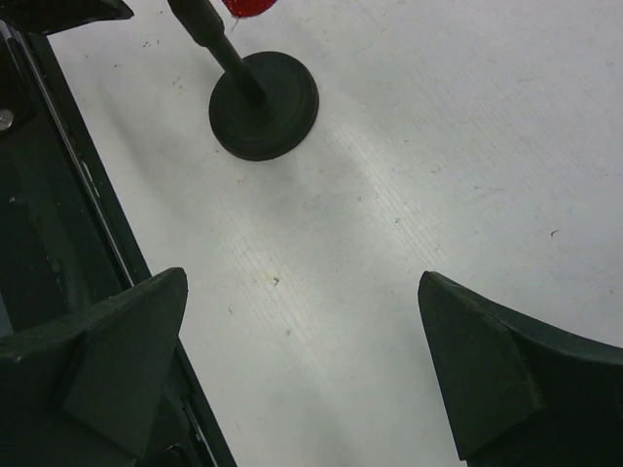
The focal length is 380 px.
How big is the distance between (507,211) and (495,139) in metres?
0.061

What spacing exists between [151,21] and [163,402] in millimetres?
412

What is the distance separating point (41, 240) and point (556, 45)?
1.752ft

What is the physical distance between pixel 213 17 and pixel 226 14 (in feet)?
0.572

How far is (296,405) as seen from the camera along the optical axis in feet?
1.022

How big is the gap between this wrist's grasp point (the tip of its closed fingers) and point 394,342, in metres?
0.181

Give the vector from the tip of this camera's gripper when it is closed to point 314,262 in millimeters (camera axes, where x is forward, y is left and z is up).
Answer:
(182, -8, -7)

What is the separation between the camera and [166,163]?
393 millimetres

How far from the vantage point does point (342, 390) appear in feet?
0.999

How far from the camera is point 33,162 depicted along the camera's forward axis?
0.440 meters

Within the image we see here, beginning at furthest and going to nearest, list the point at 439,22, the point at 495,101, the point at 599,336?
1. the point at 439,22
2. the point at 495,101
3. the point at 599,336

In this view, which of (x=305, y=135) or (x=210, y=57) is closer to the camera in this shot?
(x=305, y=135)

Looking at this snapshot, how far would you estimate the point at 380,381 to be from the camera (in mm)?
298

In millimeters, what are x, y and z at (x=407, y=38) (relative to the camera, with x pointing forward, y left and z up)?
(351, -90, 179)

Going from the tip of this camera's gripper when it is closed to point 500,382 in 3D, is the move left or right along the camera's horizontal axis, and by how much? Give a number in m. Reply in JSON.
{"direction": "right", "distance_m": 0.047}

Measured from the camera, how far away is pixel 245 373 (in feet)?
1.077

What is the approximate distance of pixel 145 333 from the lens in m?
0.113

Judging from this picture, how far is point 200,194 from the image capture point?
1.232 ft

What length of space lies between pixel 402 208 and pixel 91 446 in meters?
0.276

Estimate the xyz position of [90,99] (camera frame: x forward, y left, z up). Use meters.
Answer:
(0.441, 0.255, 0.154)

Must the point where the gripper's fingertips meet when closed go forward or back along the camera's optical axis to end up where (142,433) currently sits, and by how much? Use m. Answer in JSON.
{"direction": "back", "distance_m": 0.038}

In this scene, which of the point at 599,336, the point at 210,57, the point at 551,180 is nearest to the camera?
the point at 599,336

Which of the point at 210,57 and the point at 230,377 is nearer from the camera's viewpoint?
the point at 230,377

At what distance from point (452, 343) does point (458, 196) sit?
0.219m

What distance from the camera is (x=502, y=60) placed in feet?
1.062

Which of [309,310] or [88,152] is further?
[88,152]

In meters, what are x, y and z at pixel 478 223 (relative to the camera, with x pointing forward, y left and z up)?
(0.303, -0.134, 0.007)
